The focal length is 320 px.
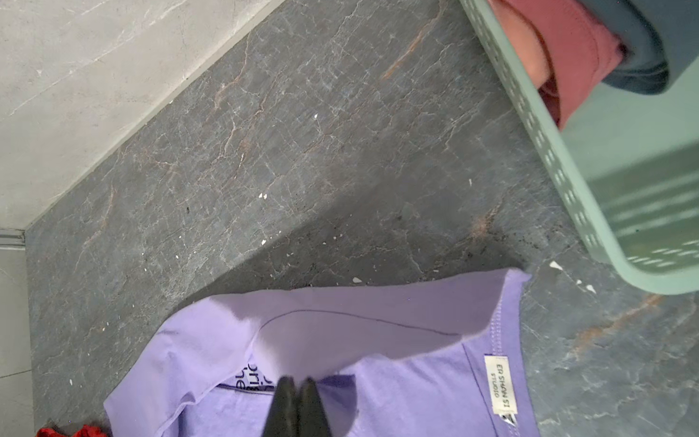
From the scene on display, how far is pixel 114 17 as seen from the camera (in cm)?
35.1

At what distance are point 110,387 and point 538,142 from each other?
628 mm

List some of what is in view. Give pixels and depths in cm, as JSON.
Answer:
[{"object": "salmon-pink t-shirt", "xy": [555, 13], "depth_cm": 21.4}]

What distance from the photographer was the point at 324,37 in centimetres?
36.9

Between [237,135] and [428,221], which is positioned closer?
[428,221]

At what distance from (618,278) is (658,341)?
42mm

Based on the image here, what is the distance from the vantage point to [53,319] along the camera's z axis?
1.754 feet

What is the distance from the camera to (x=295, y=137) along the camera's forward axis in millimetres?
371

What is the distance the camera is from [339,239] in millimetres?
341

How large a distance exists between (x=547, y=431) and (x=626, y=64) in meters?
0.244

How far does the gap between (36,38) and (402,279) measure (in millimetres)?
500

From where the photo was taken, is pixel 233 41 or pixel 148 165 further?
pixel 148 165

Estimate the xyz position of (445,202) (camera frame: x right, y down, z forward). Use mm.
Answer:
(84, -14, 307)

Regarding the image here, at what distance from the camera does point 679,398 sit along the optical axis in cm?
24.8

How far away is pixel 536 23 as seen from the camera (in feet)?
0.715

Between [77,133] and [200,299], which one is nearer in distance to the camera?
[200,299]

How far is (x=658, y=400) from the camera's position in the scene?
0.823ft

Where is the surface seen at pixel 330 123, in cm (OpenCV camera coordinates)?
(-2.4, -9.9, 35.6)
